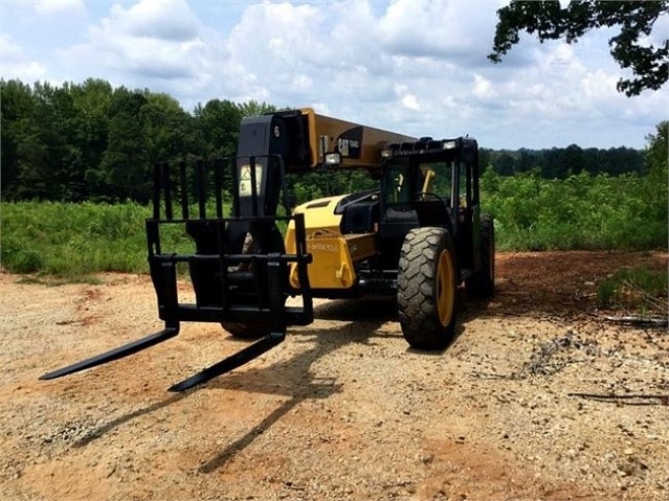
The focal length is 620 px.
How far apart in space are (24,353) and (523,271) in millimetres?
8133

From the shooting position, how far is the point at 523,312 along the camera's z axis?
757 cm

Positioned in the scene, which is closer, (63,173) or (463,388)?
(463,388)

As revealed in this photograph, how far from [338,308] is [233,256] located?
12.1 feet

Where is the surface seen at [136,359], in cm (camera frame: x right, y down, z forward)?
(-193, 106, 606)

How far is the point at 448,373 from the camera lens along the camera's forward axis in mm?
5281

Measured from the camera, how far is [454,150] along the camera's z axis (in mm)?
7094

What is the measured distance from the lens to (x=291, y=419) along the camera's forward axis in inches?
175

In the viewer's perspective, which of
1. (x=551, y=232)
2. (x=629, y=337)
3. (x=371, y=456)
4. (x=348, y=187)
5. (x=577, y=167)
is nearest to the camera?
(x=371, y=456)

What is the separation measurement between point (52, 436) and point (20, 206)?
26.5 m

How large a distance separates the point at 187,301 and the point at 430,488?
235 inches

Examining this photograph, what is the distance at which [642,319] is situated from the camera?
6559 mm

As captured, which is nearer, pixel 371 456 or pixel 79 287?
pixel 371 456

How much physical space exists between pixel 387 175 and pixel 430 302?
2.20 meters

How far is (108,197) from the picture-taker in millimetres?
58156

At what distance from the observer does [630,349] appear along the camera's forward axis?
5828mm

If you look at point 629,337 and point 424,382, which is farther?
point 629,337

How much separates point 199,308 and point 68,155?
6169 cm

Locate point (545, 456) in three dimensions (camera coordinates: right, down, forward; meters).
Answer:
(1.29, 1.26, 3.80)

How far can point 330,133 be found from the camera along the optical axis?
21.0 ft

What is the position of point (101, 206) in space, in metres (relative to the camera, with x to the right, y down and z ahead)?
(-9.65, -1.82, 25.73)

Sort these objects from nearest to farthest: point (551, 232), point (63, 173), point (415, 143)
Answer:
point (415, 143)
point (551, 232)
point (63, 173)

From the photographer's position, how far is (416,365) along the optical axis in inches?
218
